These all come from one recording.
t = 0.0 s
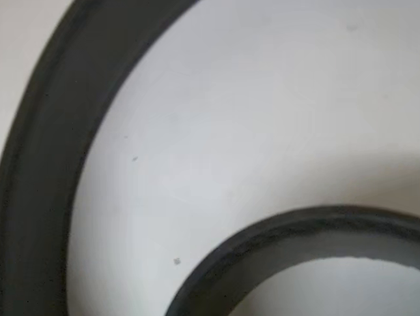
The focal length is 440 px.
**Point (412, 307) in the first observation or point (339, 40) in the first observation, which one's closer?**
point (412, 307) in the first observation

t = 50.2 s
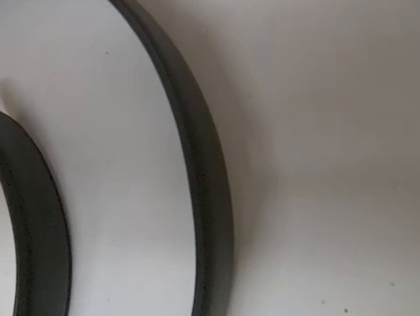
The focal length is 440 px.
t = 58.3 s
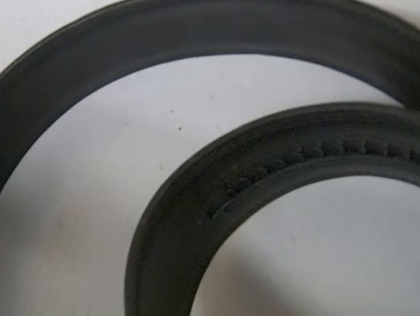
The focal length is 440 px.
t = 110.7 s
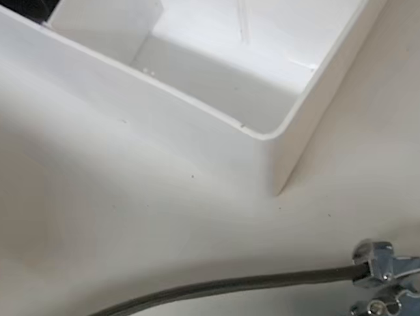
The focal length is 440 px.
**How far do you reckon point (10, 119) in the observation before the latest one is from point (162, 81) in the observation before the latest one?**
6.5 cm

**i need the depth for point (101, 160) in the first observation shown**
13.9 cm

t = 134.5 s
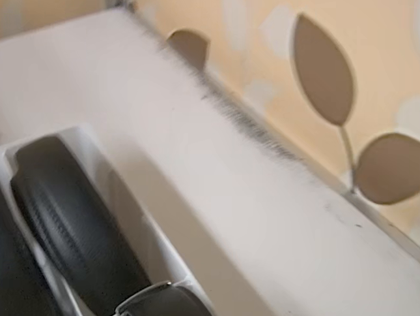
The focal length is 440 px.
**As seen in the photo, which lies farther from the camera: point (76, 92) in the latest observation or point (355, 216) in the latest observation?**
point (76, 92) in the latest observation

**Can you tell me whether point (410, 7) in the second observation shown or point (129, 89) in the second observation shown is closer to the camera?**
point (410, 7) in the second observation shown

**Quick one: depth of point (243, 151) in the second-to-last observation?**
19.6 cm

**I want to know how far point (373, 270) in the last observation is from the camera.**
43.0 cm

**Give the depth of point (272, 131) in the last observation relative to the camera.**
56.9 cm

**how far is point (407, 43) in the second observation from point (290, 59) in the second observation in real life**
3.8 cm

